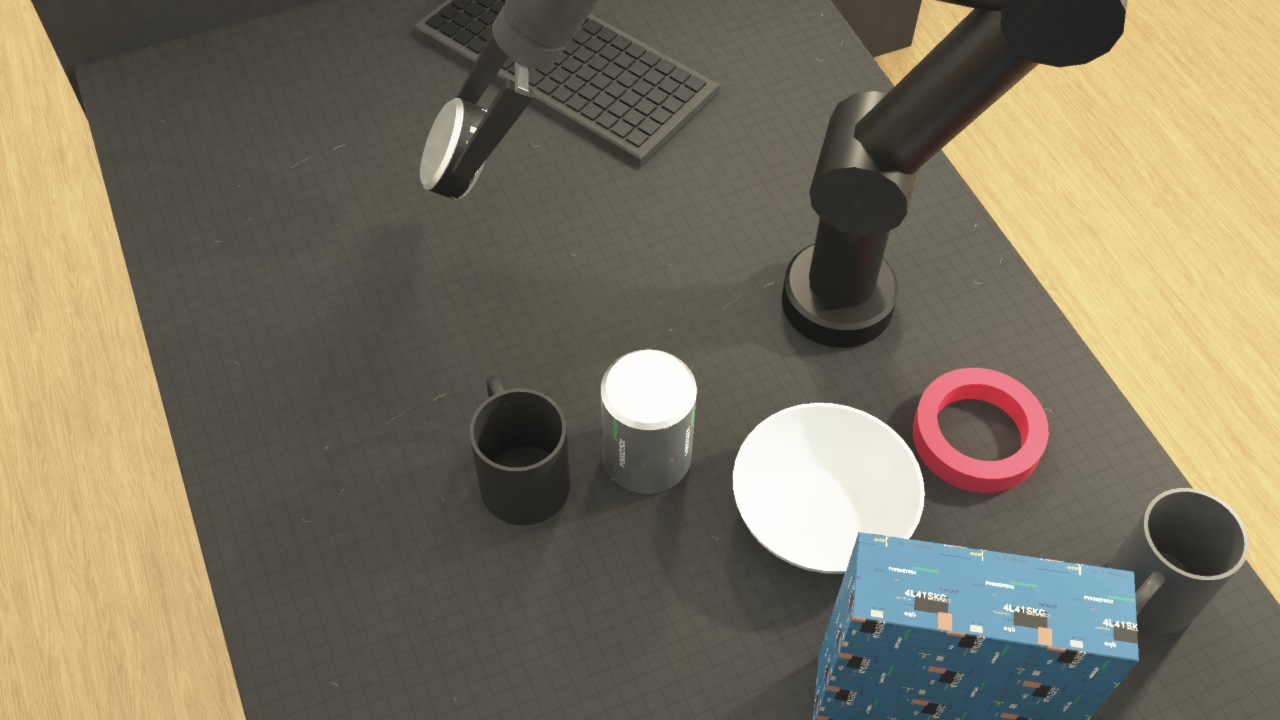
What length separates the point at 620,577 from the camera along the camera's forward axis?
1051mm

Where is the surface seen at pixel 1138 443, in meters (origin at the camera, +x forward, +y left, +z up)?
(1.124, -0.422, -0.071)

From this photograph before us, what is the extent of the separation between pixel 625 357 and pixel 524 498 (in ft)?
0.45

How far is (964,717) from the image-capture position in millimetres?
912

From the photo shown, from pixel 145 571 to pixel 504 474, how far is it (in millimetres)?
1117

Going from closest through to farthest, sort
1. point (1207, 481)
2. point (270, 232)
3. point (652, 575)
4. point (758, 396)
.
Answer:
point (652, 575) → point (758, 396) → point (270, 232) → point (1207, 481)

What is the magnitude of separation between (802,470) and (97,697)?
118.6cm

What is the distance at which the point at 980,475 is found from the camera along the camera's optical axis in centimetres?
107.8

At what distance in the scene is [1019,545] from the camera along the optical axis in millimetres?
1070

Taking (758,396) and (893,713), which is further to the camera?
(758,396)

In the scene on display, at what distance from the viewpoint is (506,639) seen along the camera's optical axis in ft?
3.35

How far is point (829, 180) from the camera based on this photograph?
1.01 metres

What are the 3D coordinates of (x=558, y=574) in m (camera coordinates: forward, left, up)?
(1.052, 0.065, -0.170)

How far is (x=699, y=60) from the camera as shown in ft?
4.52

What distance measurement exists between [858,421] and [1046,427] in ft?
0.52

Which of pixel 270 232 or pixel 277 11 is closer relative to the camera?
pixel 270 232

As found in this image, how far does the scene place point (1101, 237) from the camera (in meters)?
2.28
